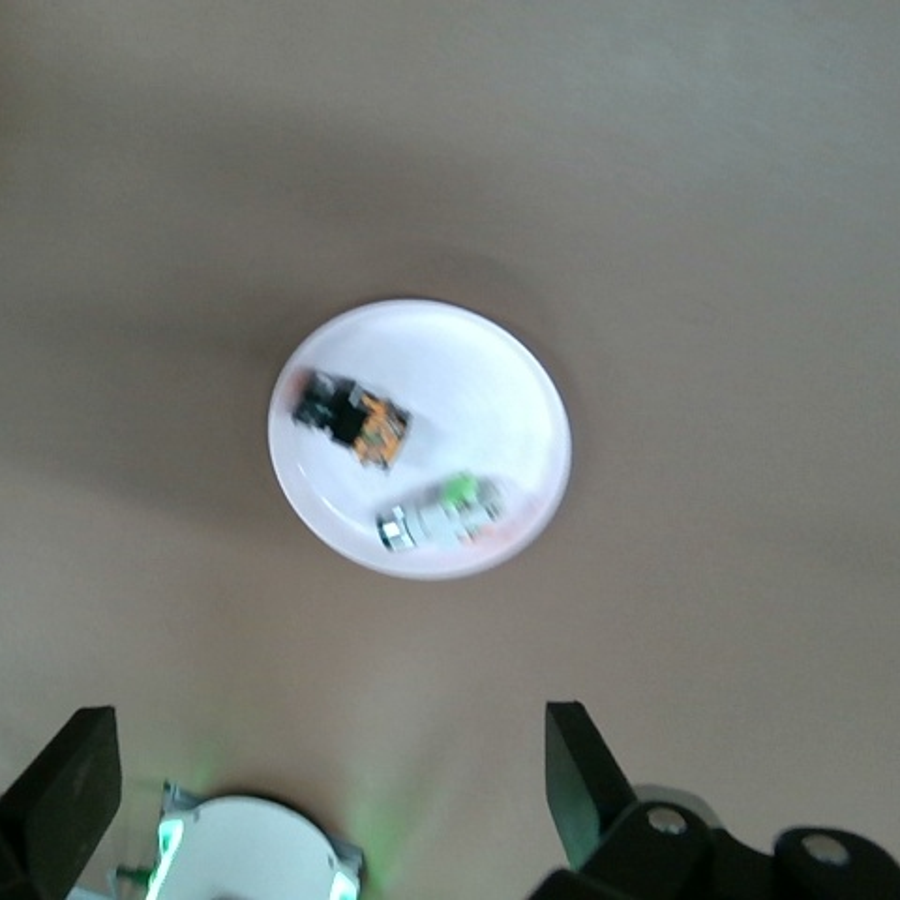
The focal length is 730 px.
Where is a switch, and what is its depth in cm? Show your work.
Location: (359, 422)
Edges: (302, 389), (399, 445)
Apparent span = sqrt((399 - 302)**2 + (445 - 389)**2) = 112 px
Actual span ~ 6.8 cm
Distance = focal length * actual span / apparent span = 730 * 6.8 / 112 = 44.3 cm
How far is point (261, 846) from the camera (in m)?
0.598
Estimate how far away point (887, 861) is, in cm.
9.4
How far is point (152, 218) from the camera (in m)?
0.428
